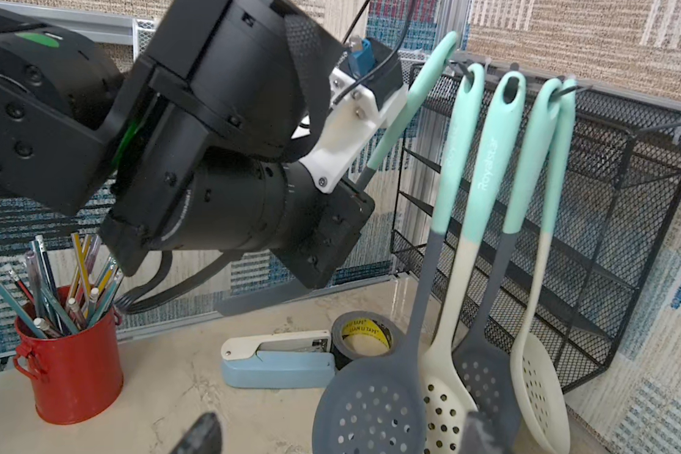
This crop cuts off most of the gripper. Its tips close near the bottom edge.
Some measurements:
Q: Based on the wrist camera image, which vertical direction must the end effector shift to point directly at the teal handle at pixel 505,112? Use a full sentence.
Judging by the wrist camera, the tool tip reaches alignment with the teal handle at pixel 505,112 by moving up.
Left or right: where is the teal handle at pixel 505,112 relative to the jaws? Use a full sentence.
From the hand's current position, the teal handle at pixel 505,112 is to the right.
